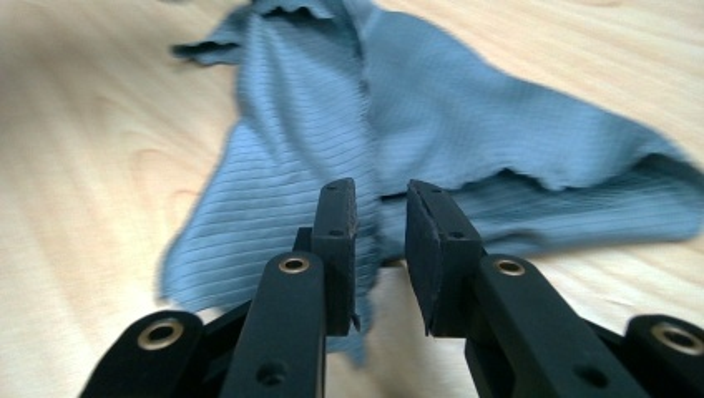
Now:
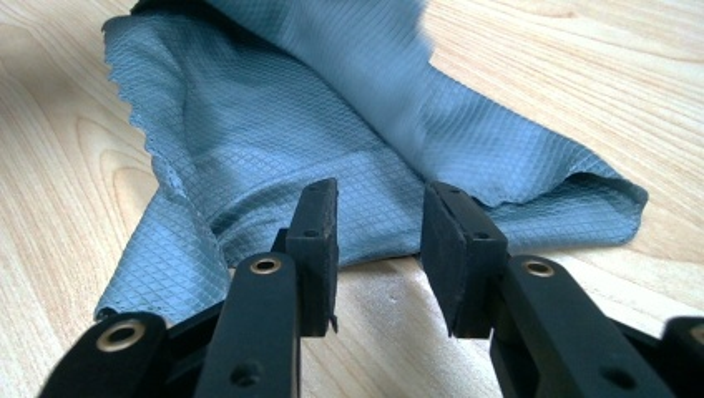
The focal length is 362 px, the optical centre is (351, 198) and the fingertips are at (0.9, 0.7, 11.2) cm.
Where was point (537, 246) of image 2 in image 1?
[592, 242]
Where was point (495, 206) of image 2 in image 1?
[557, 191]
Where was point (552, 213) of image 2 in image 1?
[609, 206]
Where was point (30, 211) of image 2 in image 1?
[49, 192]
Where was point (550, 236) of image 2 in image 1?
[608, 231]
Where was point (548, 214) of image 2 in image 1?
[606, 207]
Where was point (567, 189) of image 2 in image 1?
[627, 179]
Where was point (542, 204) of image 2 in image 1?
[598, 198]
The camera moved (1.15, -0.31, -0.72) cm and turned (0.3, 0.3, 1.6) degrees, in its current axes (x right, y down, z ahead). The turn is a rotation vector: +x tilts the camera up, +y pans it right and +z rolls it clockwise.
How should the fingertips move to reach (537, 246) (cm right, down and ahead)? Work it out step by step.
Same point in image 1: (592, 242)
Lens distortion: small
Corrected for the turn = (592, 242) rotated by (-0.3, -0.3, -1.6) degrees = (591, 237)
Parallax in x = 591 - 537 = 54 px
Pixels from centre = 591 - 351 = 240 px
Depth = (focal length · move right - pixels from centre · move ahead) / parallax = (362 · 1.15 - 240 · (-0.72)) / 54 = (416.3 - (-172.8)) / 54 = 589.1 / 54 = 10.9 cm
Right of the camera = (x - centre x) · depth / focal length = (537 - 351) · 10.9 / 362 = 5.6 cm
Down from the camera = (y - centre y) · depth / focal length = (246 - 198) · 10.9 / 362 = 1.4 cm
From the fingertips = (right, down, depth) - fingertips = (5.6, 1.4, 10.9) - (0.9, 0.7, 11.2) = (4.7, 0.7, -0.3) cm
Would closing now pinch that exact spot? maybe
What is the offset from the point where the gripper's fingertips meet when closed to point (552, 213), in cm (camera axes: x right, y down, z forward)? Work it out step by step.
Same point in image 1: (609, 206)
Lens distortion: small
Corrected for the turn = (609, 206) rotated by (-0.3, -0.3, -1.6) degrees = (606, 201)
Parallax in x = 606 - 552 = 54 px
Pixels from centre = 606 - 351 = 255 px
Depth = (focal length · move right - pixels from centre · move ahead) / parallax = (362 · 1.15 - 255 · (-0.72)) / 54 = (416.3 - (-183.6)) / 54 = 599.9 / 54 = 11.1 cm
Right of the camera = (x - centre x) · depth / focal length = (552 - 351) · 11.1 / 362 = 6.2 cm
Down from the camera = (y - centre y) · depth / focal length = (213 - 198) · 11.1 / 362 = 0.5 cm
From the fingertips = (right, down, depth) - fingertips = (6.2, 0.5, 11.1) - (0.9, 0.7, 11.2) = (5.3, -0.2, -0.1) cm
Would closing now pinch that exact spot? no
